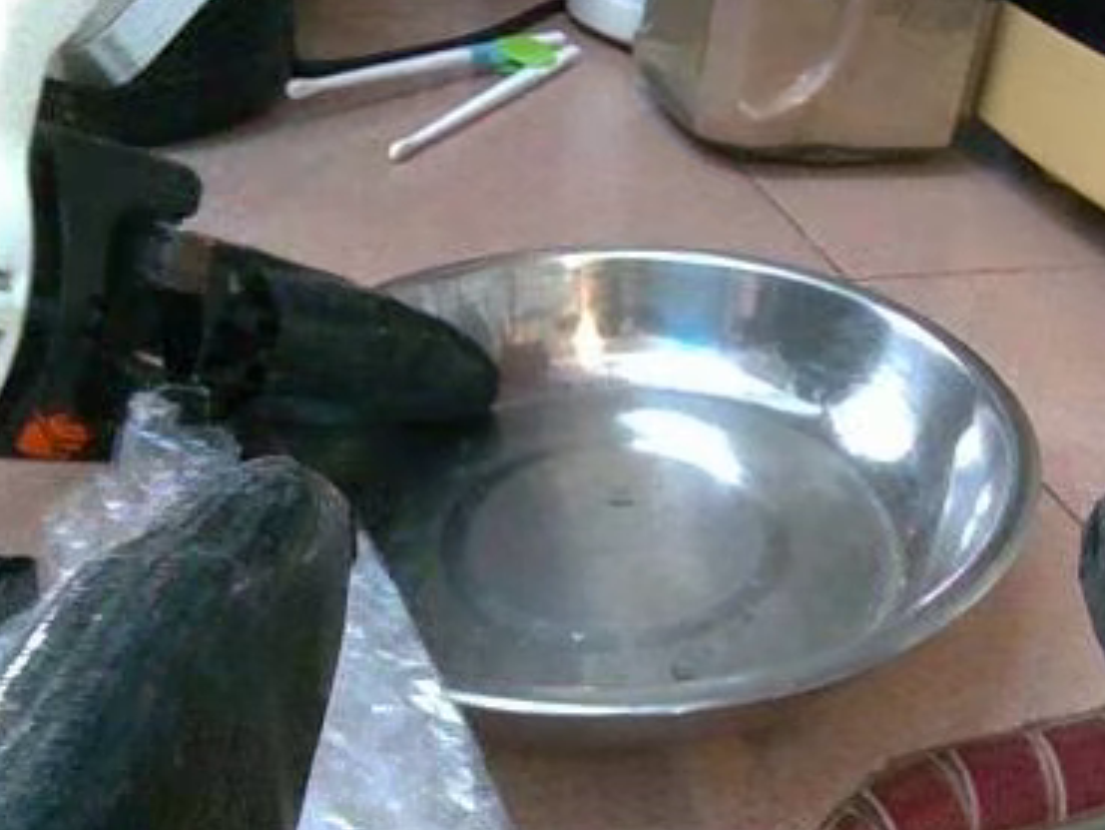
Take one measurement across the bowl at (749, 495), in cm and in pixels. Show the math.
Physical span: about 14.2 cm
Opposite edges: (372, 495), (1034, 495)
Span in the image = 1034 - 372 = 662 px
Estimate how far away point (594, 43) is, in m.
0.555
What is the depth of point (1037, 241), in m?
0.420
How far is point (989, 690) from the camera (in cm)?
23.9
